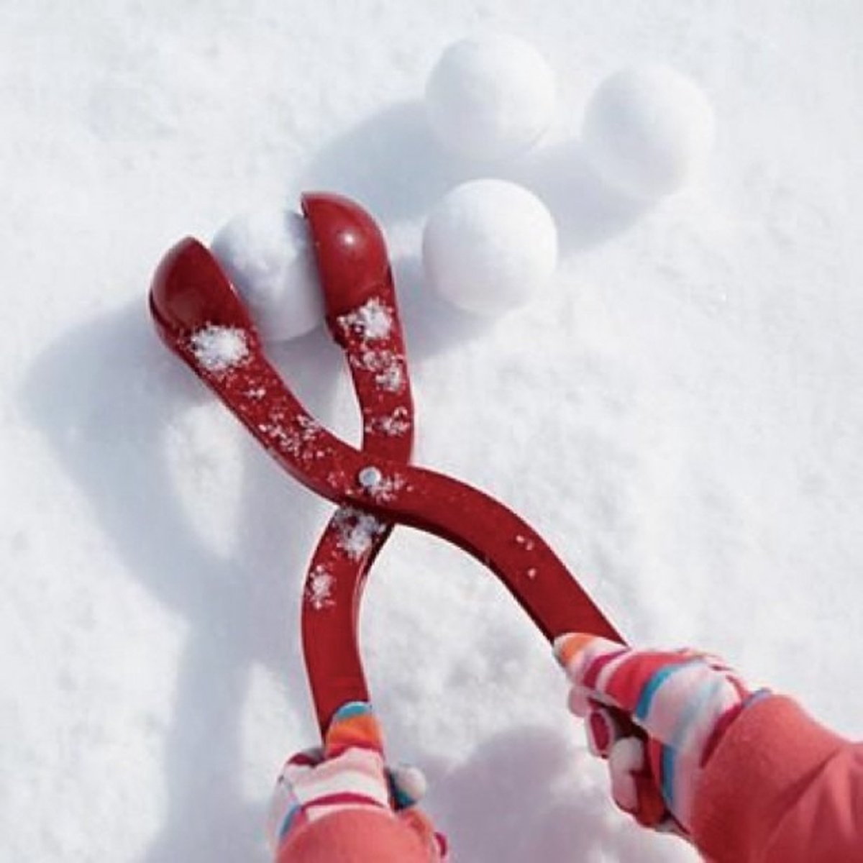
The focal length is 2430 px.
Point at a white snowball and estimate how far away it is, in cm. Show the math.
Location: (488, 247)
Opposite edges: (431, 286), (544, 207)
Size in the image = sqrt((544 - 431)^2 + (286 - 207)^2) = 138 px
Physical size: about 7.1 cm
Distance = focal length * physical size / size in the image = 2430 * 7.1 / 138 = 125.0 cm
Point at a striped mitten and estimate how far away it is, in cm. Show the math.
Location: (651, 719)
Opposite edges: (595, 636), (687, 833)
Size in the image = sqrt((687 - 595)^2 + (833 - 636)^2) = 217 px
Physical size: about 10.1 cm
Distance = focal length * physical size / size in the image = 2430 * 10.1 / 217 = 113.1 cm
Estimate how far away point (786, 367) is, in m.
1.303
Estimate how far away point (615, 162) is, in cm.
130.8
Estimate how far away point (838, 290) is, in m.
1.327
